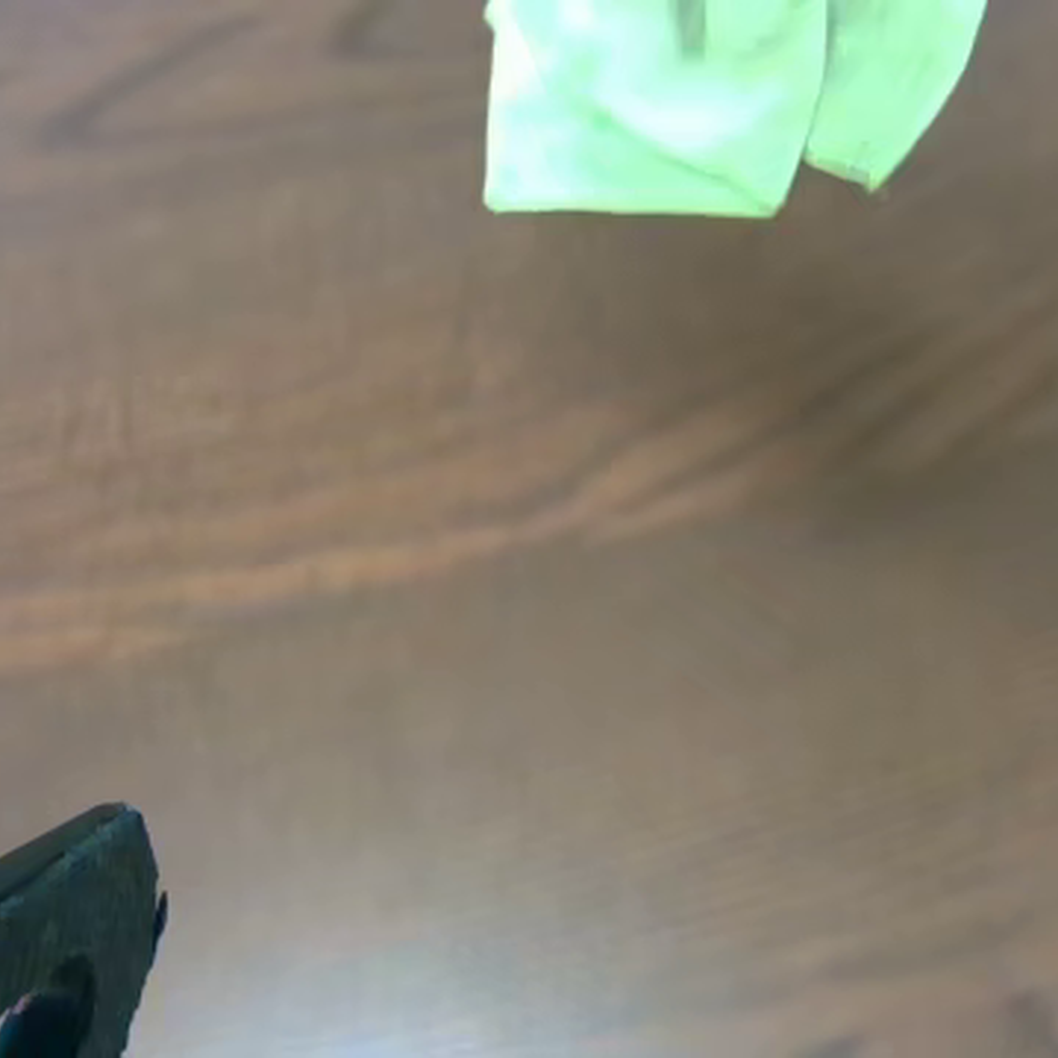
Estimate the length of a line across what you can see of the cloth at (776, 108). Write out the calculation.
Real size ≈ 18.9 cm
Edges: (492, 108), (941, 108)
Apparent size = 941 - 492 = 449 px
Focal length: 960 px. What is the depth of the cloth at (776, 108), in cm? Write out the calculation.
Depth = focal length × real size / apparent size = 960 × 18.9 / 449 = 40.4 cm
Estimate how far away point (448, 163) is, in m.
0.404
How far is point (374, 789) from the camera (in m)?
0.332
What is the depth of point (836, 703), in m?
0.330
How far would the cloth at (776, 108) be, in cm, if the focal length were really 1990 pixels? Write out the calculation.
Depth = focal length × real size / apparent size = 1990 × 18.9 / 449 = 83.8 cm
